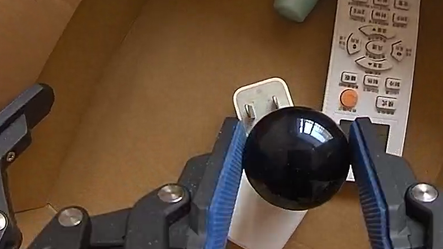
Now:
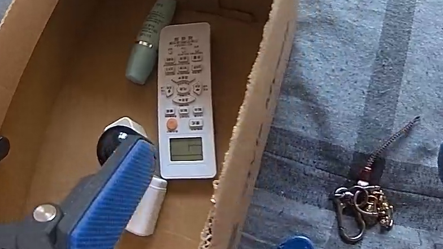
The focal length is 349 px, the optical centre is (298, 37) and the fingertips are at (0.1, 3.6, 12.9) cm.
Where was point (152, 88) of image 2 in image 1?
[315, 32]
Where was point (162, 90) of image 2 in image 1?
[342, 41]
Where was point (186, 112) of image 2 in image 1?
[376, 85]
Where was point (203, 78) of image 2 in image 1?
[408, 37]
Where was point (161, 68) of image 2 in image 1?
[343, 6]
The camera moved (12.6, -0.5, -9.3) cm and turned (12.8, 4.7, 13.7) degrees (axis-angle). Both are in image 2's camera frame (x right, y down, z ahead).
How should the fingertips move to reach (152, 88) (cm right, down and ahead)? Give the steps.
In image 1: (315, 32)
Lens distortion: too large to triangulate
Depth ≈ 29.3 cm
Right of the camera ≈ -13.2 cm
Down from the camera ≈ 4.6 cm
Offset = (right, down, depth) − fingertips = (-13.2, 4.6, 29.3) − (0.1, 3.6, 12.9) = (-13.3, 1.0, 16.4) cm
Would the fingertips close on that exact spot? no
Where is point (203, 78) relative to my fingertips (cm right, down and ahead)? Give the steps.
In image 1: (408, 37)
Lens distortion: small
With the camera's turn undone = (408, 37) rotated by (-12.8, -4.7, -13.7) degrees = (385, 92)
Parallax in x = 385 − 203 = 182 px
Pixels from centre = 385 − 298 = 87 px
Depth = (focal length × move right − pixels from centre × move ahead) ÷ parallax = (349 × 12.6 − 87 × (-9.3)) ÷ 182 = (4397.4 − (-809.1)) ÷ 182 = 5206.5 ÷ 182 = 28.6 cm
Right of the camera ≈ -8.0 cm
Down from the camera ≈ 3.4 cm
Offset = (right, down, depth) − fingertips = (-8.0, 3.4, 28.6) − (0.1, 3.6, 12.9) = (-8.1, -0.2, 15.7) cm
Would the fingertips close on that exact spot? no
